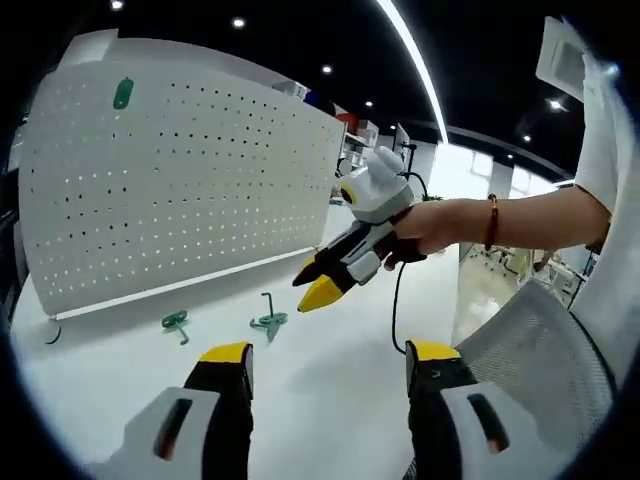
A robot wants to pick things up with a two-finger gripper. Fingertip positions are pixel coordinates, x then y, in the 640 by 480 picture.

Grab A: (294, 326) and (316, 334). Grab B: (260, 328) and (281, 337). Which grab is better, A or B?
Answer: B

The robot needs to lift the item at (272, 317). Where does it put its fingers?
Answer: [[258, 316], [282, 306]]

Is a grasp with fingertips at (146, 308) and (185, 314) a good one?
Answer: No

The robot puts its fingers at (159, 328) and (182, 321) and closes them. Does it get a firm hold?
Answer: No

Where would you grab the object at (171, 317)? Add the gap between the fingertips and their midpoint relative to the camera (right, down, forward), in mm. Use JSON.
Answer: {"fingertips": [[155, 326], [195, 317]], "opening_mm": 66, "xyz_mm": [-212, 109, 229]}

